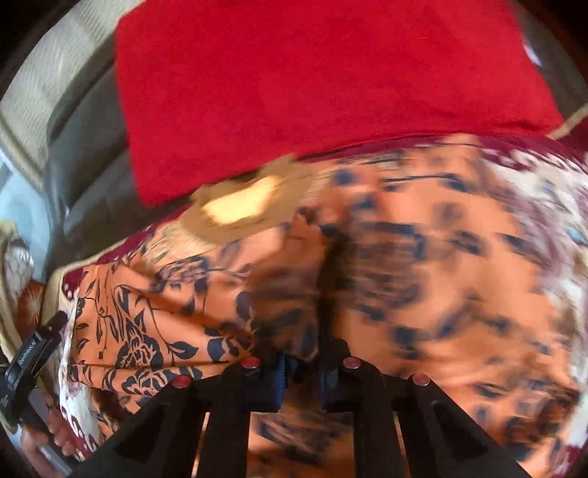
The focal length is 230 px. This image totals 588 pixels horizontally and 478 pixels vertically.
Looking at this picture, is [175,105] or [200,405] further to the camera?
[175,105]

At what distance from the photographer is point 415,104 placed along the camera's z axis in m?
0.20

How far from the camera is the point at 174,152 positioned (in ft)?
0.89

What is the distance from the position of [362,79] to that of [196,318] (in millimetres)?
301

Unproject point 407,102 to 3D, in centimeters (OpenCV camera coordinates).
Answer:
(12.9, -18.3, 19.7)

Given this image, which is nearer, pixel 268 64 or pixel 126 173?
pixel 268 64

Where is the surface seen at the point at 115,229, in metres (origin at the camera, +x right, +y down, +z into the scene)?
(-0.375, -0.059, 0.353)

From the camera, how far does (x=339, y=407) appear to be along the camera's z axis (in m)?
0.07

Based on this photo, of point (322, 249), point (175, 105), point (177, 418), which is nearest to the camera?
point (177, 418)

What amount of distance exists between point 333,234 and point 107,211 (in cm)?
46.1

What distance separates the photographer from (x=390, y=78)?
18.7 centimetres

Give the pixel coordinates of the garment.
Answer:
(154, 313)

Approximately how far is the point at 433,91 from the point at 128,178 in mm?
489

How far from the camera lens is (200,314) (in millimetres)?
163

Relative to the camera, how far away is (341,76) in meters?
0.20

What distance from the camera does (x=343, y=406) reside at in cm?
6.6

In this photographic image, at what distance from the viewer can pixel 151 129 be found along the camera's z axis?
255 mm

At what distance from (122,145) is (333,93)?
1.278 ft
